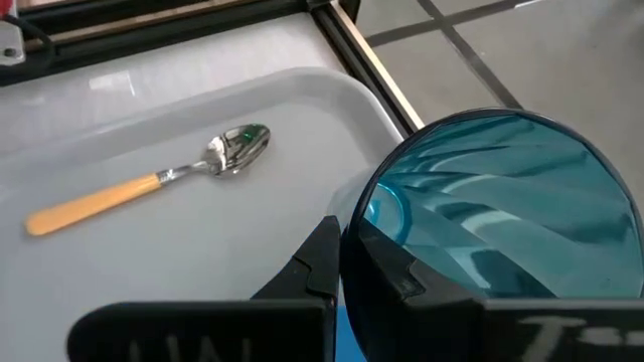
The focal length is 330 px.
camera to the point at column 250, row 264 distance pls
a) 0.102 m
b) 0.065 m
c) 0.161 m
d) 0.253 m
d)
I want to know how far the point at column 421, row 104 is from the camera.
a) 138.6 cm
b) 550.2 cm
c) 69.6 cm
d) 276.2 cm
a)
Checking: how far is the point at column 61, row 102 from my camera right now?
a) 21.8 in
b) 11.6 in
b)
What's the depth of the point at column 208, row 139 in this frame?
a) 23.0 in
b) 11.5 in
b)
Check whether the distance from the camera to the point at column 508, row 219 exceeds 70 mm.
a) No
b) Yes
b)
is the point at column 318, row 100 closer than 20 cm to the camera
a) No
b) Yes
a)
